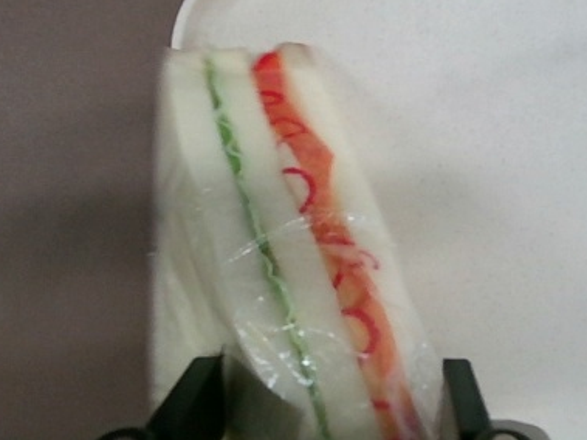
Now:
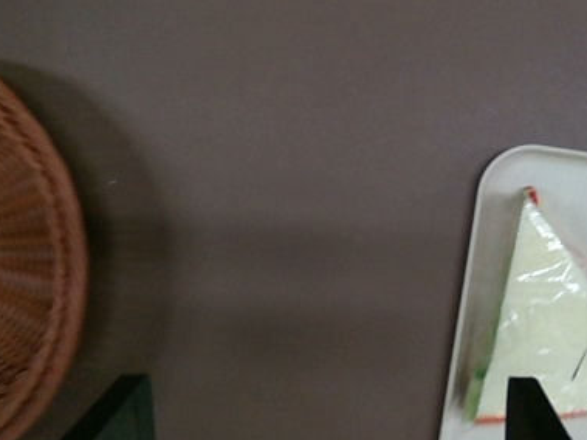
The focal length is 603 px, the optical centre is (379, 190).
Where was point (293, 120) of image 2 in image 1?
out of view
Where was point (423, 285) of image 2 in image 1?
[130, 266]
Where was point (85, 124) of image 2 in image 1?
out of view
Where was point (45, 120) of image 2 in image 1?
out of view
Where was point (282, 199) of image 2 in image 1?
out of view
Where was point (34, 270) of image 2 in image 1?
out of view
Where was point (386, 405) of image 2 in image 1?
out of view
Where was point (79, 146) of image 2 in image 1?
out of view
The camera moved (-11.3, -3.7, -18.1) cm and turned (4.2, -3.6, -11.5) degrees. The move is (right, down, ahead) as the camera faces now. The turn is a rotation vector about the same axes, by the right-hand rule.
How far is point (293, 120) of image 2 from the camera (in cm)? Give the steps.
In image 1: out of view, so can't triangulate
Estimated depth ≈ 40.9 cm
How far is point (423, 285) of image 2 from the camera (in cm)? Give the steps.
In image 1: (130, 266)
Lens distortion: small
With the camera's turn undone = (130, 266) rotated by (-4.2, 3.6, 11.5) degrees = (157, 262)
Shift in x = 157 - 423 = -266 px
Pixels from centre = 157 - 379 = -222 px
Depth = (focal length × move right - pixels from centre × move ahead) / shift = (603 × (-11.3) - (-222) × (-18.1)) / (-266) = (-6813.9 - 4018.2) / (-266) = -10832.1 / (-266) = 40.7 cm
